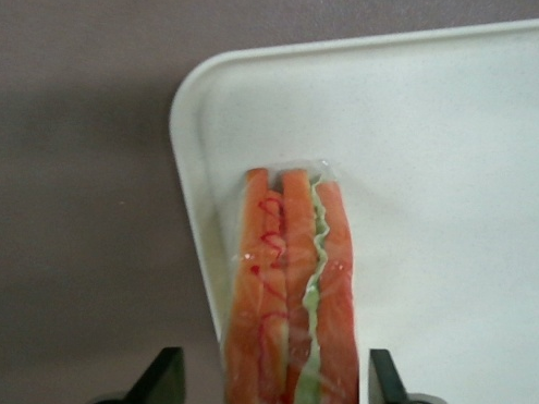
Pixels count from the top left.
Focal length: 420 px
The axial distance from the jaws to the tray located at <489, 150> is 6.0 centimetres.
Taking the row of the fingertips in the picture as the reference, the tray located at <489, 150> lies above it.
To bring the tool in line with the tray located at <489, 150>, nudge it right.
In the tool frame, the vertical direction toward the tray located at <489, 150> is up.
